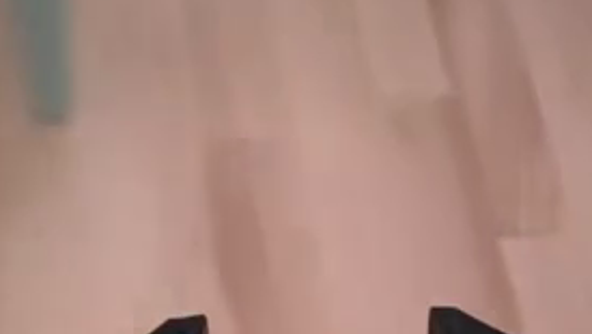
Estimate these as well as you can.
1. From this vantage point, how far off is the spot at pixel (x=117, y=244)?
Somewhere near 29.0 centimeters.
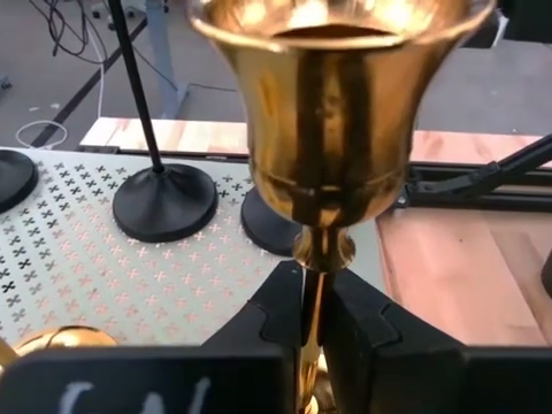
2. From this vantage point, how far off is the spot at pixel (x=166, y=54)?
Somewhere near 193.9 centimeters.
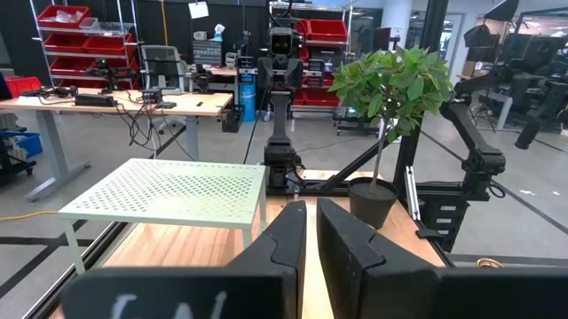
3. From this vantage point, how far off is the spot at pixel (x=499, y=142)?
Somewhere near 406.1 centimeters.
